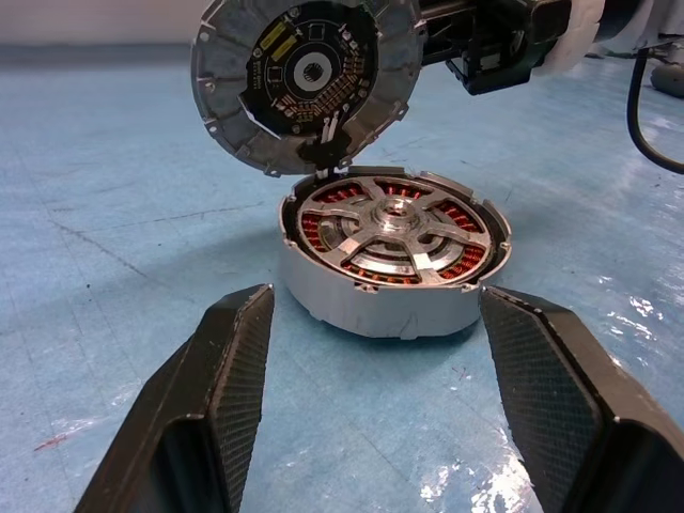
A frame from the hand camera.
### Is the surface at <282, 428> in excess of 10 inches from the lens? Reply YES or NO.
NO

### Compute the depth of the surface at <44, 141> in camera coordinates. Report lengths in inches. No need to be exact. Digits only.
11

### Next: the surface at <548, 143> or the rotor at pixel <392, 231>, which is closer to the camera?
rotor at pixel <392, 231>

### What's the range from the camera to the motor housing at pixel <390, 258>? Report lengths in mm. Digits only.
162

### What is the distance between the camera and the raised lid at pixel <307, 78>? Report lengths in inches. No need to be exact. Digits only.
7

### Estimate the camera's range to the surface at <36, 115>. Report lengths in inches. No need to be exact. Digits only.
12

